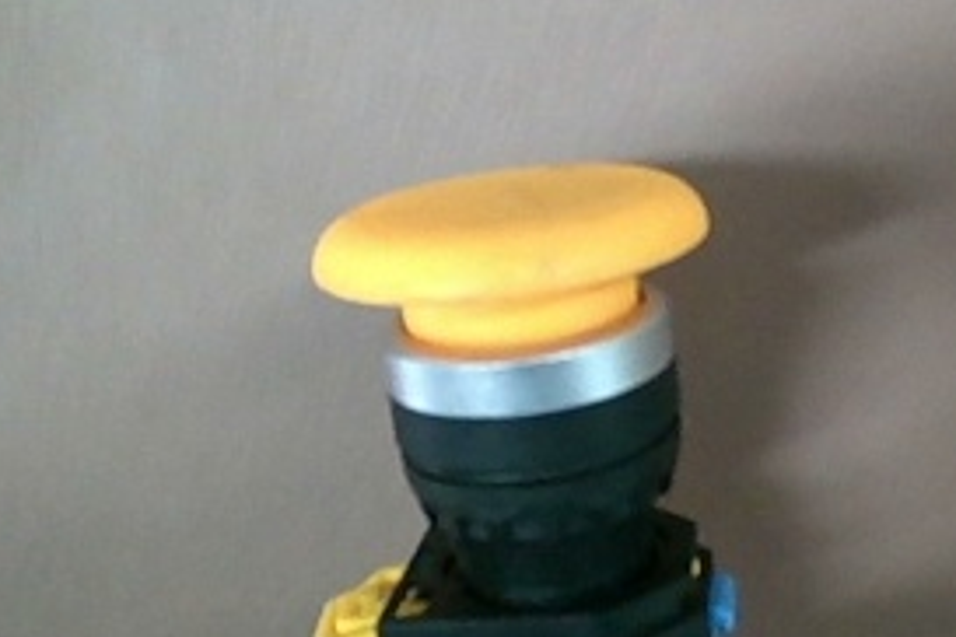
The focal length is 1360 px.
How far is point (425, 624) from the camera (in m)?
0.132
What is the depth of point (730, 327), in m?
0.175
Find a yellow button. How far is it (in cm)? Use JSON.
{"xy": [513, 260], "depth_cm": 12.7}
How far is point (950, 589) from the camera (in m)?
0.176
